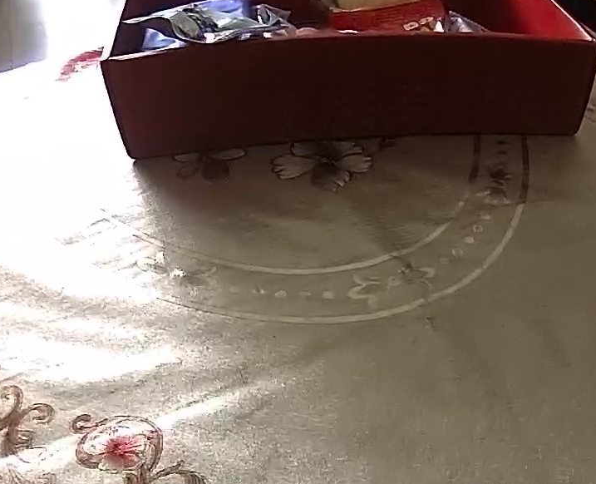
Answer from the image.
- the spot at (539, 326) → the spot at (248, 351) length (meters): 0.132
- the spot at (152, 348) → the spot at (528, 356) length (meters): 0.164
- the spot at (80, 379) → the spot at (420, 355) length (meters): 0.145
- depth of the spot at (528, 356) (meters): 0.254
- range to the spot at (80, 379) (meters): 0.247
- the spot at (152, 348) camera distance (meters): 0.258
